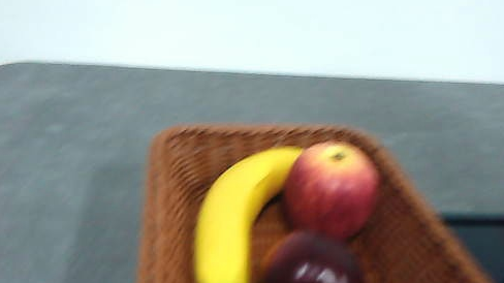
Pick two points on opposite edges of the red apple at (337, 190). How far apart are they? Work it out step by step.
Actual size ≈ 6.7 cm
Endpoints: (288, 177), (376, 200)
Size in pixels = √((376 − 288)² + (200 − 177)²) = 91 px
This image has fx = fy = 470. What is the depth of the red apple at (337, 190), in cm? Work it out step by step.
Distance from the camera = focal length × actual size ÷ size in pixels = 470 × 6.7 ÷ 91 = 34.6 cm
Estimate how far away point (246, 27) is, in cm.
67.6
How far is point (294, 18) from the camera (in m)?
0.676
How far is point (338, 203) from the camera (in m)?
0.330
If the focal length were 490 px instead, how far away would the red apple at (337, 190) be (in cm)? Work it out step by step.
Distance from the camera = focal length × actual size ÷ size in pixels = 490 × 6.7 ÷ 91 = 36.1 cm
